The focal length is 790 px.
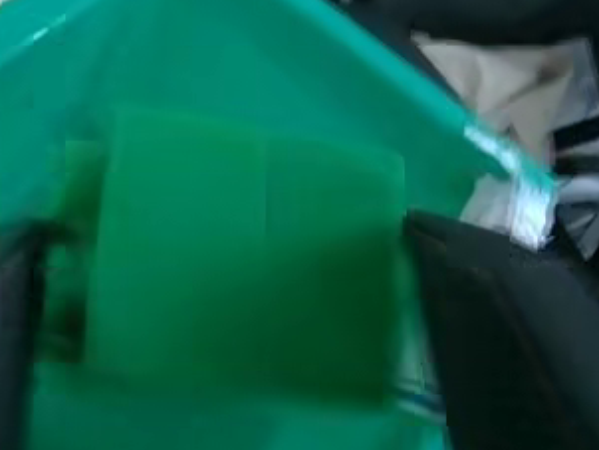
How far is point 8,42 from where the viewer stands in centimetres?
12.5

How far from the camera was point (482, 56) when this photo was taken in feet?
3.085

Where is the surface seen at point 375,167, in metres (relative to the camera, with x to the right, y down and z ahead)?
(0.010, -0.008, 0.107)

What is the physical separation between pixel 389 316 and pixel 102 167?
0.136 feet

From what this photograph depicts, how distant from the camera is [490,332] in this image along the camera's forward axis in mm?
77

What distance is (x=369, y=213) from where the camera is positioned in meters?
0.105

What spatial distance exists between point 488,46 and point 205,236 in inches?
35.97

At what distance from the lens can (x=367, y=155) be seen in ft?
0.352

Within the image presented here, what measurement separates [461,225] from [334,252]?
0.054 feet

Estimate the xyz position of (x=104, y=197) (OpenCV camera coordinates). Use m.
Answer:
(-0.025, -0.004, 0.098)

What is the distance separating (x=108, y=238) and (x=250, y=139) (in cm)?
2.3

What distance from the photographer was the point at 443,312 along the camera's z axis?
0.306 ft

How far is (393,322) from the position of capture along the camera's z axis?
0.335ft

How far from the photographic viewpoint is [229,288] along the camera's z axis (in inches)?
3.82

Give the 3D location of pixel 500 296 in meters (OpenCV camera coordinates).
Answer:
(0.018, 0.007, 0.076)

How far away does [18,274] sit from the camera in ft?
0.272

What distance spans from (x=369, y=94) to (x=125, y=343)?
0.127 metres

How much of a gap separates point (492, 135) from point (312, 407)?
12.1 centimetres
